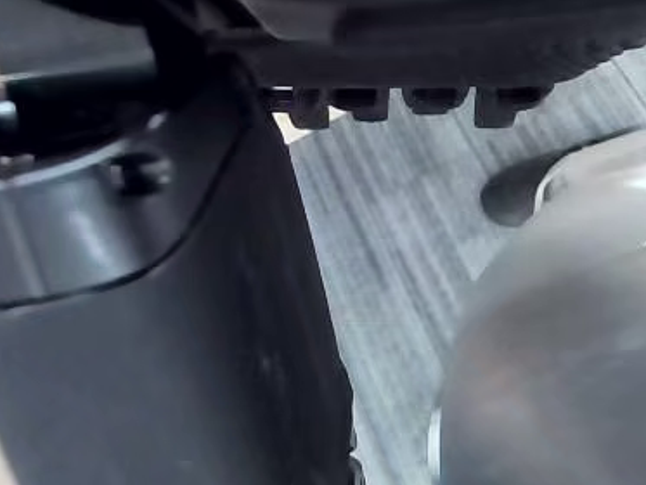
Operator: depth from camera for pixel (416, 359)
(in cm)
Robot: 56.6 centimeters
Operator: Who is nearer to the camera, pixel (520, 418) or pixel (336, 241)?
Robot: pixel (520, 418)
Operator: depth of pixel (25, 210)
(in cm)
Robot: 3.9 centimeters
